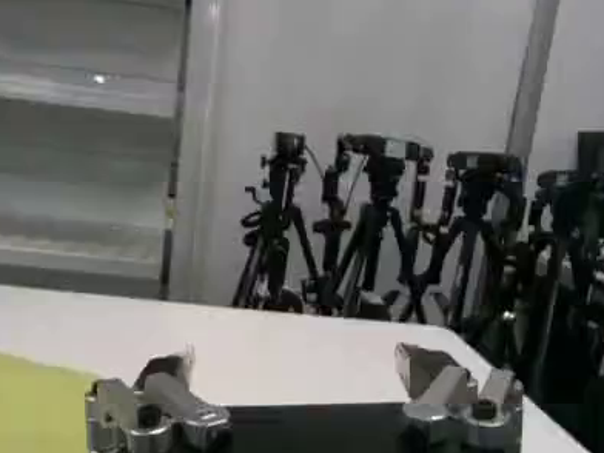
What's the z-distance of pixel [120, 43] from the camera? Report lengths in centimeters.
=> 146.8 cm
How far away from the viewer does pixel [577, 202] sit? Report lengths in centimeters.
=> 137.3 cm
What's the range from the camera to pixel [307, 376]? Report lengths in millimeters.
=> 529 mm
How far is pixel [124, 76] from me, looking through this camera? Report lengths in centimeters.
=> 148.2 cm
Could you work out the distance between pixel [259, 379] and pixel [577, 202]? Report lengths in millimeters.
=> 1182 mm
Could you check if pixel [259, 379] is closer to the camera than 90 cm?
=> Yes
